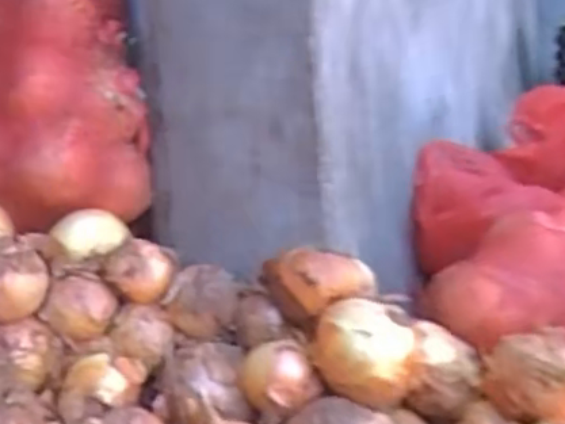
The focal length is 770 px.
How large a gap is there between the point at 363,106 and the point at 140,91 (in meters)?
0.306

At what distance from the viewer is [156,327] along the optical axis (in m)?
0.838

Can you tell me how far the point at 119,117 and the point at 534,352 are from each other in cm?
51.5

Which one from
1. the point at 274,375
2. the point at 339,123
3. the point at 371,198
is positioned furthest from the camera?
the point at 371,198

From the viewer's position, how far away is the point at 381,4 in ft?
3.836

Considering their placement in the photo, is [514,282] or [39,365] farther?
[514,282]

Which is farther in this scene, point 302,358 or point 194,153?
point 194,153

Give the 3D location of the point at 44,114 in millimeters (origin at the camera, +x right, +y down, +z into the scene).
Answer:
(-282, -115, 873)

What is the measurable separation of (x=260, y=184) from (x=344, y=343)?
0.784ft

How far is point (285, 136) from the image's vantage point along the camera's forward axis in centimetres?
89.5

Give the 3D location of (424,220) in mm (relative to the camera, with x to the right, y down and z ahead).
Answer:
(206, 11, 1197)

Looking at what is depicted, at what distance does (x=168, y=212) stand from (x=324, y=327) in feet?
0.988

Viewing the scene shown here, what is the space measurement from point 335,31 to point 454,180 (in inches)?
15.79

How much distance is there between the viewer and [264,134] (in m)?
0.907

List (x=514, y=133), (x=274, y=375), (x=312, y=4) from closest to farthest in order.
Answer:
(x=274, y=375) → (x=312, y=4) → (x=514, y=133)

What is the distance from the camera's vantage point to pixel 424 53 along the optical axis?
1404 mm

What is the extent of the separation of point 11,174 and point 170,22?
0.883 feet

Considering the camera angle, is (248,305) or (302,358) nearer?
(302,358)

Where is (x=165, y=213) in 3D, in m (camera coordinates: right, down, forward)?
(-0.149, 0.002, 0.969)

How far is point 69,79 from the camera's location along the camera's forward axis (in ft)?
2.906

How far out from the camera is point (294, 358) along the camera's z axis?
0.765 m

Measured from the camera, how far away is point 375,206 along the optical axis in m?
1.084

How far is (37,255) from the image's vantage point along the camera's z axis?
2.773ft
